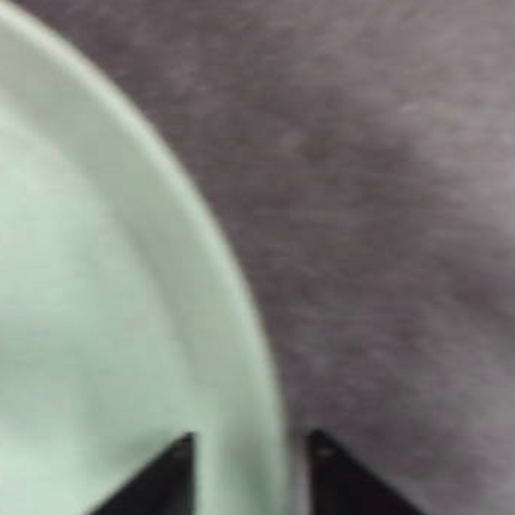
end effector lateral offset to the plate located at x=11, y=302 (inches; positive means right)	-2
camera-to-plate distance (inches)	6
